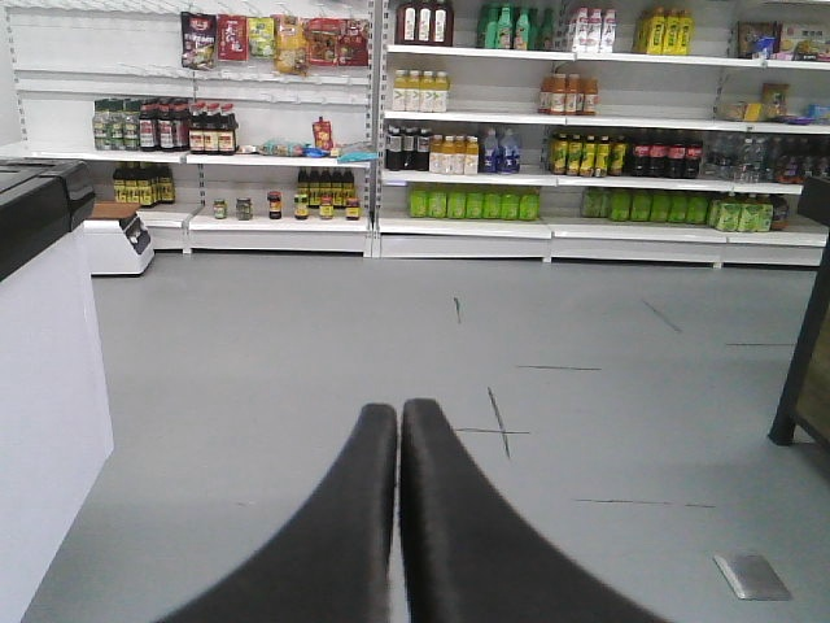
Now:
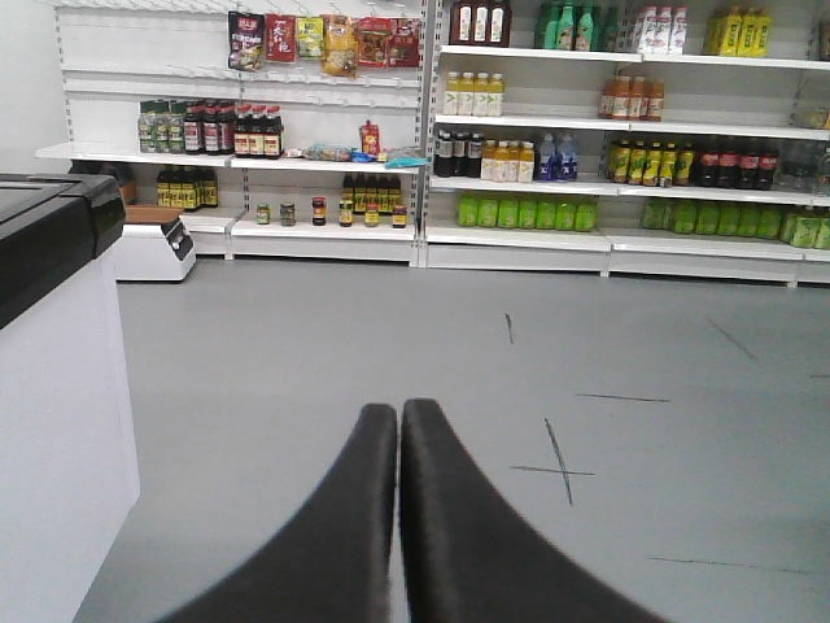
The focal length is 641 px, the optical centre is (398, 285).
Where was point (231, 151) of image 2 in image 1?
[186, 147]
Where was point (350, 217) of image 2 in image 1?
[305, 210]
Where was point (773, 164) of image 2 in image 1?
[698, 154]
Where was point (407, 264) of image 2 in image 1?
[362, 254]
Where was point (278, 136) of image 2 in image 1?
[232, 133]
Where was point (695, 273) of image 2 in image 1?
[630, 257]
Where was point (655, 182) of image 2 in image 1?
[591, 172]
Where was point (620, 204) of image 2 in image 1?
[561, 194]
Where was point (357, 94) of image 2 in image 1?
[308, 91]
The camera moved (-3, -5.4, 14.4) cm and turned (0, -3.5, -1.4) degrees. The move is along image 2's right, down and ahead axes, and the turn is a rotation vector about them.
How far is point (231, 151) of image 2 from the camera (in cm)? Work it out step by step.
Match in image 1: (186, 147)
Lens distortion: small
With the camera's turn undone = (186, 147) rotated by (0, 3.5, 1.4) degrees = (232, 145)
Disparity in y = 145 - 151 = -6 px, too small to triangulate
Depth by eye: about 317.6 cm
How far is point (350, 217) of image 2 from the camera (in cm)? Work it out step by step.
Match in image 1: (305, 210)
Lens distortion: small
With the camera's turn undone = (305, 210) rotated by (0, 3.5, 1.4) degrees = (347, 209)
Disparity in y = 209 - 217 = -8 px, too small to triangulate
Depth by eye: about 320.8 cm
